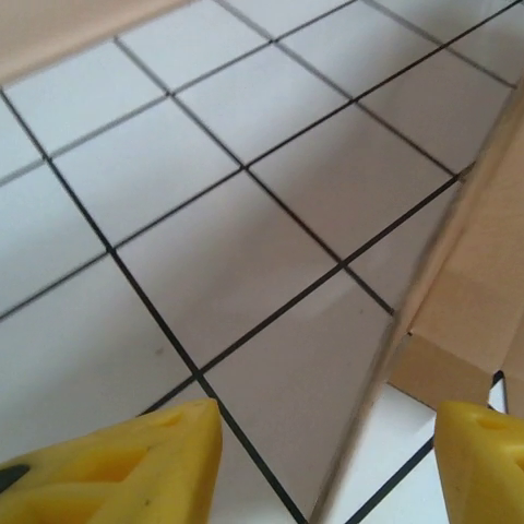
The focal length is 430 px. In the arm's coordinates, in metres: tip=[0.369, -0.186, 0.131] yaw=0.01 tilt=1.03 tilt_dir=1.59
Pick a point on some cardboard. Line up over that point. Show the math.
Cardboard: at (21, 35)
Where the gripper would land: (331, 481)
Offset right in the image ≈ -0.254 m
Offset up in the image ≈ 0.331 m
Image right, in the arm's axes = (cos(yaw), sin(yaw)) = (cos(0.01), sin(0.01)) = (1.000, 0.010)
Image up, in the arm's axes = (-sin(yaw), cos(yaw)) = (-0.010, 1.000)
Move = offset right · image right + offset up · image up = -0.254 · (1.000, 0.010) + 0.331 · (-0.010, 1.000) = (-0.257, 0.328) m
Goal = tip + move = (0.369, -0.186) + (-0.257, 0.328) = (0.112, 0.142) m
Length of the move = √((-0.257)² + 0.328²) = 0.417 m
Lined up already (within 0.02 m)? 0.417 ≥ 0.02, so no
